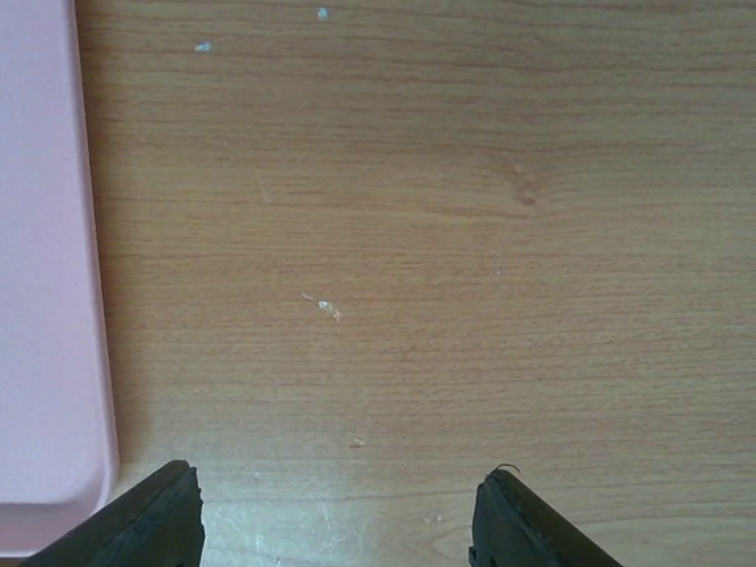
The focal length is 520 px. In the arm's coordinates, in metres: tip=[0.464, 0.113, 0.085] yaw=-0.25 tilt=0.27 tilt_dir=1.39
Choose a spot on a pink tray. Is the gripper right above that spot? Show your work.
Pink tray: at (16, 445)
Spot straight below the gripper: (348, 379)
Offset right in the picture ≈ -0.111 m
Offset up in the picture ≈ -0.024 m
Picture right, in the arm's axes = (cos(yaw), sin(yaw)) = (cos(-0.25), sin(-0.25)) = (0.969, -0.247)
Picture up, in the arm's axes = (-sin(yaw), cos(yaw)) = (0.247, 0.969)
Move = offset right · picture right + offset up · picture up = -0.111 · (0.969, -0.247) + (-0.024) · (0.247, 0.969) = (-0.113, 0.004) m
New position = tip + move = (0.464, 0.113) + (-0.113, 0.004) = (0.351, 0.117) m
Length of the move = √((-0.113)² + 0.004²) = 0.113 m
Lined up (within 0.02 m)? 0.113 ≥ 0.02, so no
